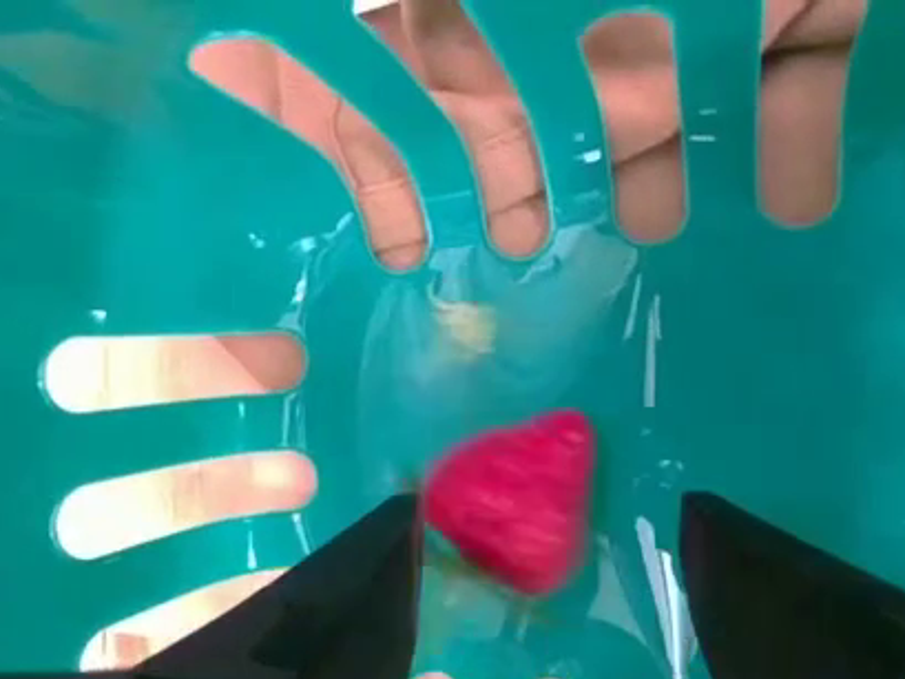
If you trim the photo inward from its left edge, which gets cut off first, the slotted teal tupperware or the red strawberry seen at [505, 500]?
Answer: the red strawberry
Tracing a straight line with your finger from the slotted teal tupperware toward the red strawberry seen at [505, 500], do you move left or right?
Answer: left
